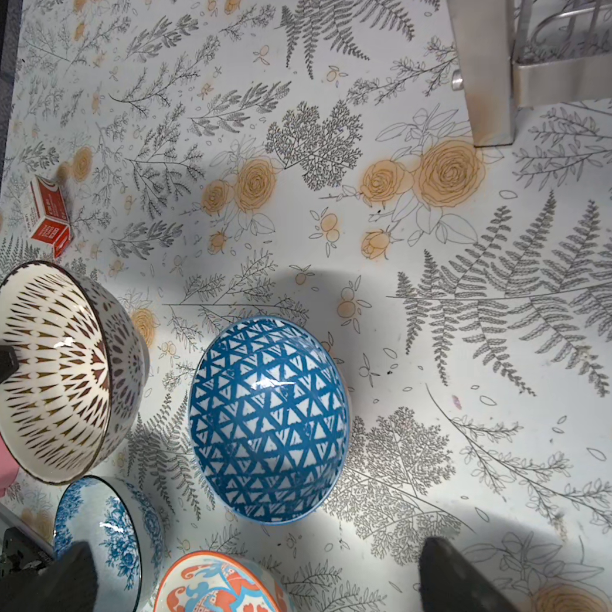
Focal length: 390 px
Which direction, right or left, would a robot push the white lattice bowl seen at 67,404 to get it to the blue triangle-patterned bowl seen at 270,411?
right
Moving the gripper 30 centimeters ahead, are its fingertips carried past the blue triangle-patterned bowl seen at 270,411? Reply YES or NO.
YES
Is it true that advancing the gripper 30 centimeters would make its fingertips overshoot the white lattice bowl seen at 67,404? Reply YES or NO.
YES
